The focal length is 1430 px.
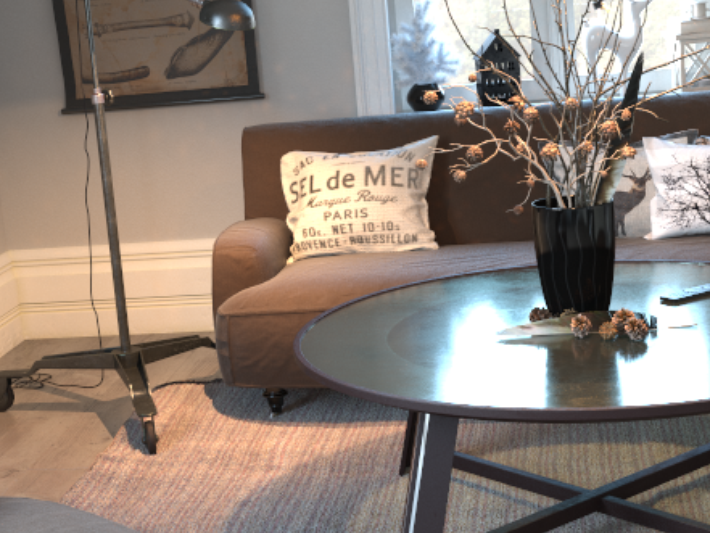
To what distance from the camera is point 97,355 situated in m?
4.43

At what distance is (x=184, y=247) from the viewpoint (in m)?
5.44

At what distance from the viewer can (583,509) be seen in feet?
10.5

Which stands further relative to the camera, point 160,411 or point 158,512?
point 160,411

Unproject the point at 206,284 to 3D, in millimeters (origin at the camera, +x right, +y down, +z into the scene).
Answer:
(-568, 68, 5439)

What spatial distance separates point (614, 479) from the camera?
358 centimetres

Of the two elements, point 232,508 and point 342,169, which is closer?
point 232,508

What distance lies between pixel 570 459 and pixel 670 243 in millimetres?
804

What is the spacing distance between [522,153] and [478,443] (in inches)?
40.4

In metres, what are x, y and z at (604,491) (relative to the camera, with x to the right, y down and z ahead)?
(0.56, 0.51, 3.26)

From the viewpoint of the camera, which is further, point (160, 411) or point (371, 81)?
point (371, 81)

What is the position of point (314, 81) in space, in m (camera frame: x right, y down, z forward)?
(-0.15, -0.69, 5.27)

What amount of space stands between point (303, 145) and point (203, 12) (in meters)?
1.01

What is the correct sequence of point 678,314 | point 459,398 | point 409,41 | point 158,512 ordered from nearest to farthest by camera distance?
point 459,398 → point 678,314 → point 158,512 → point 409,41

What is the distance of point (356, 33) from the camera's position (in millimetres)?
5181

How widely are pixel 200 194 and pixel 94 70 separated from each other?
1.21 m

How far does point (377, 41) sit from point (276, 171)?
778 millimetres

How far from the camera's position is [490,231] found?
4.63 m

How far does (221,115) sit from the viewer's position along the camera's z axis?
534 centimetres

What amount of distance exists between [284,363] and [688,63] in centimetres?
185

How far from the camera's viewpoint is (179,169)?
17.7ft

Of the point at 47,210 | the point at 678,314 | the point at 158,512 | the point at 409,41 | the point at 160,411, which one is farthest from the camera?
the point at 47,210

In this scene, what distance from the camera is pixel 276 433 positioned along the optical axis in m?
4.10
